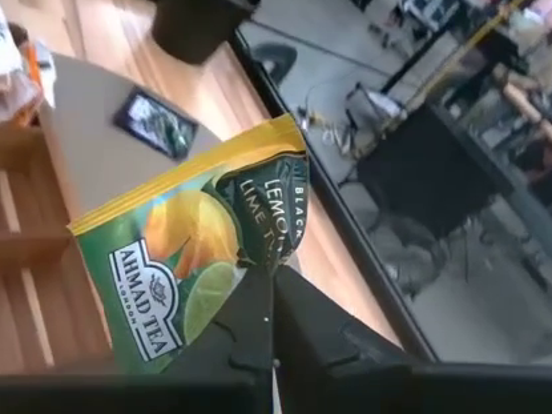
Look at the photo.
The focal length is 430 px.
What depth does the camera see pixel 397,176 at? Reply in plain English.

The camera is 239.1 cm from pixel 397,176.

Which is farther from the spot the photo was taken from, pixel 84,334 or pixel 149,220? Reply in plain English.

Farther: pixel 84,334

Please identify which of pixel 213,61 and pixel 458,125 is nearest the camera. Reply in plain English.

Going with pixel 213,61.

